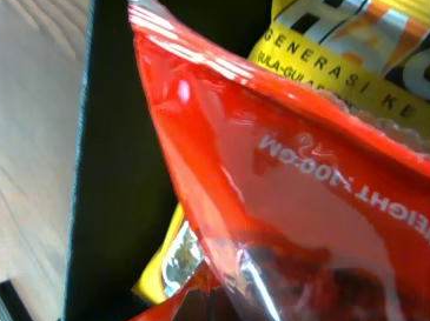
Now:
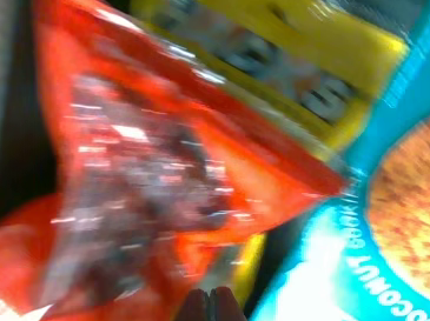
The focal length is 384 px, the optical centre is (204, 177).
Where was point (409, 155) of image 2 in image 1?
out of view
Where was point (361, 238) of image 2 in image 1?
out of view
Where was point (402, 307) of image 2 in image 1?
out of view
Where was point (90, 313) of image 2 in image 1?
out of view
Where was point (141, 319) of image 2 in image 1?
out of view
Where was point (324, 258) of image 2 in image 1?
out of view
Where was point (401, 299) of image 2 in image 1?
out of view
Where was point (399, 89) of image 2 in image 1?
out of view
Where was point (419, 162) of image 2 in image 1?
out of view
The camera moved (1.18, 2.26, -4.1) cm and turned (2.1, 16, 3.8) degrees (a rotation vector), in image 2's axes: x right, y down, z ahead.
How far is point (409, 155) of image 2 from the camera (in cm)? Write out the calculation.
Same point in image 1: out of view, so can't triangulate
Depth by eye ≈ 10.1 cm
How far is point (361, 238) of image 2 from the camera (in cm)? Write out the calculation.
Same point in image 1: out of view, so can't triangulate
Depth by eye ≈ 11.2 cm
